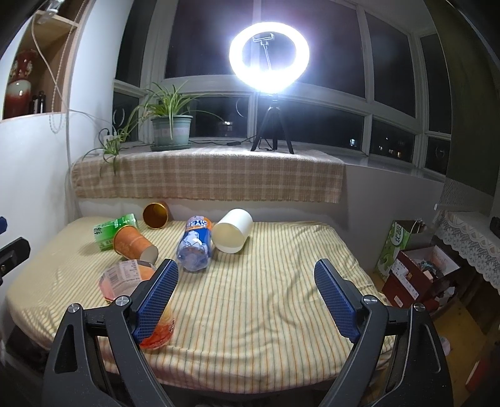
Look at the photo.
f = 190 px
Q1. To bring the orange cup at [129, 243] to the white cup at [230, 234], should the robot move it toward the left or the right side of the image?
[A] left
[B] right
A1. B

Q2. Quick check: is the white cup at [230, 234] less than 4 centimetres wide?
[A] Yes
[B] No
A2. B

